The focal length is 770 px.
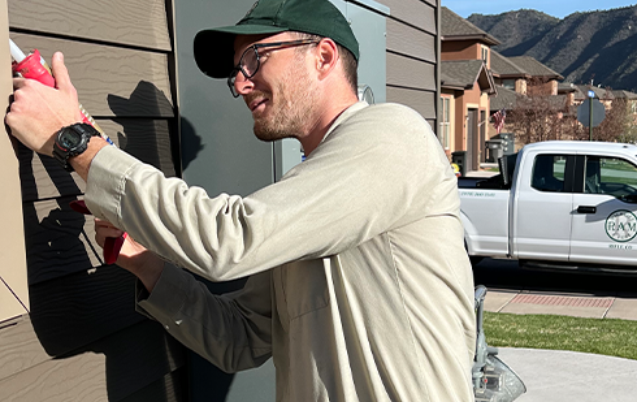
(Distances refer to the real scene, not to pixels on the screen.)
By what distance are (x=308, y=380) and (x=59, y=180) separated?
3.01 ft

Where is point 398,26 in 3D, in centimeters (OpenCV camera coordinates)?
(64, -140, 616)

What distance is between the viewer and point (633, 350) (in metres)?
6.62

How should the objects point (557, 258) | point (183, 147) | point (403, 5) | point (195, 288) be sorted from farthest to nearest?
point (557, 258) → point (403, 5) → point (183, 147) → point (195, 288)

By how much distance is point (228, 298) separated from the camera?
228 cm

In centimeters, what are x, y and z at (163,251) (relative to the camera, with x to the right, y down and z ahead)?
(-33, 11, 163)

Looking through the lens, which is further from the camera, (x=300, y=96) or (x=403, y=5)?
(x=403, y=5)

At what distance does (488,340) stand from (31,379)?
18.2 ft

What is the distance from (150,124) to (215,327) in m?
0.82

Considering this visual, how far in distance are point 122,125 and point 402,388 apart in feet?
4.13

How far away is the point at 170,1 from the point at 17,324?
4.23 feet

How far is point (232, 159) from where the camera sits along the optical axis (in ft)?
9.11

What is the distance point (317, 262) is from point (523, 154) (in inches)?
340

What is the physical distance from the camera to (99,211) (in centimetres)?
168

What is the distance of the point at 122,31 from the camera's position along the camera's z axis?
247cm

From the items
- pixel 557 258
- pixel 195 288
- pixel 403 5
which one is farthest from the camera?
pixel 557 258

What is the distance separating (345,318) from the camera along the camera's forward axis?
1.87m

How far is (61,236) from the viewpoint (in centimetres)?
219

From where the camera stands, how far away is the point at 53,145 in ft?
5.73

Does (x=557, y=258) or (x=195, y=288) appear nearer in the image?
(x=195, y=288)

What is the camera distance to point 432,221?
189 centimetres

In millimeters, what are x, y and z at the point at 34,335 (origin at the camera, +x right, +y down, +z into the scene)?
(-762, 359, 2079)

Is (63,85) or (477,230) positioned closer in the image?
(63,85)
